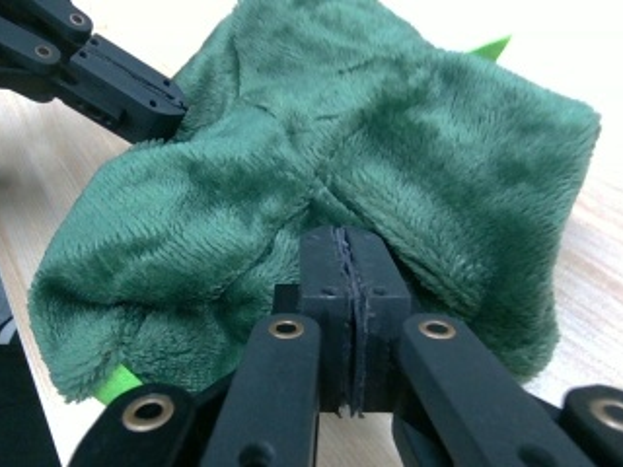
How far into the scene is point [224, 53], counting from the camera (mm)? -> Its depth is about 165 mm.
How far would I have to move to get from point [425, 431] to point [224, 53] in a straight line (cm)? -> Around 15.1 cm.
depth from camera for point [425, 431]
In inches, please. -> Somewhere near 2.5 in.
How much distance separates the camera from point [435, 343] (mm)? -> About 66 mm from the camera.
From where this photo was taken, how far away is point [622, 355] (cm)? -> I'd say 12.3 cm.
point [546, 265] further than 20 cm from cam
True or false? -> False
